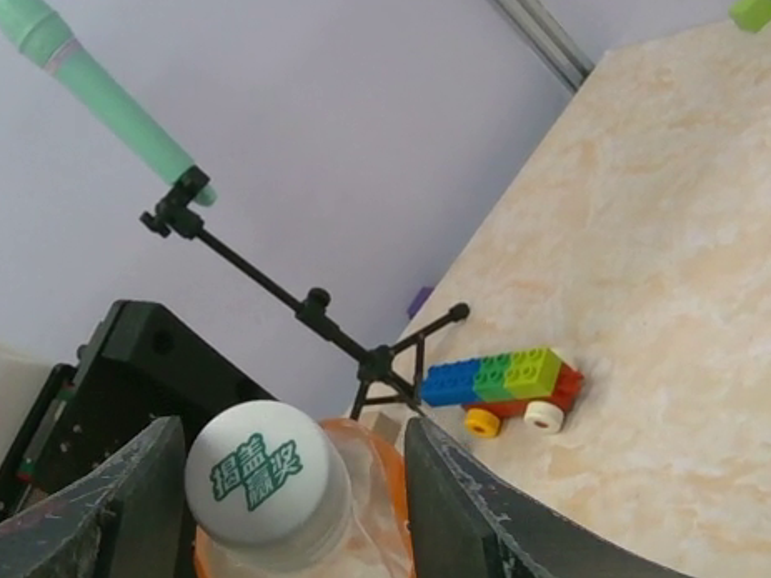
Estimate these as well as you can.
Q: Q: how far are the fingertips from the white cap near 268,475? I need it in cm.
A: 1.9
